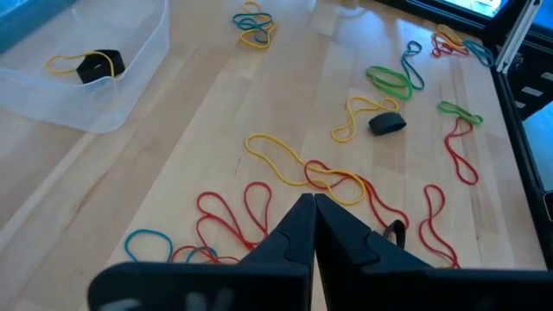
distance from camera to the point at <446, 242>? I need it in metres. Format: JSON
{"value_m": 0.323}
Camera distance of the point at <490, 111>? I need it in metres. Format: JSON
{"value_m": 0.480}
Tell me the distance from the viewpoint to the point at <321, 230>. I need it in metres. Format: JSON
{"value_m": 0.086}
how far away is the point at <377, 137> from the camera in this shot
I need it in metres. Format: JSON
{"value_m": 0.389}
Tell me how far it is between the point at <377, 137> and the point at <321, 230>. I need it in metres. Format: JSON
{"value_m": 0.331}
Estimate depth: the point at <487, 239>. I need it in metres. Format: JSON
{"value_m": 0.338}
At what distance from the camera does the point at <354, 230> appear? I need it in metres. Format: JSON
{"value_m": 0.074}
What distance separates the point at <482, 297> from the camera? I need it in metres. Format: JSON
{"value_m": 0.034}
